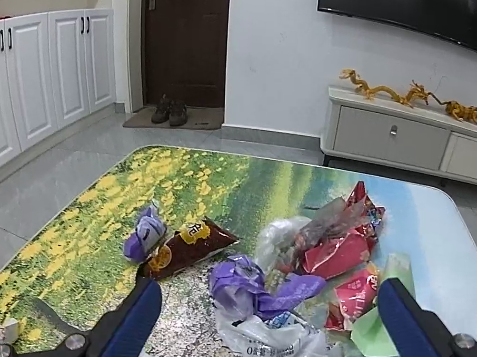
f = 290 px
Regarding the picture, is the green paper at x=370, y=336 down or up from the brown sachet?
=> Down
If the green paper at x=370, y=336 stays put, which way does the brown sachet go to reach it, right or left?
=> Right
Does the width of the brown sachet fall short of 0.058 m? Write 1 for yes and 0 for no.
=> 1
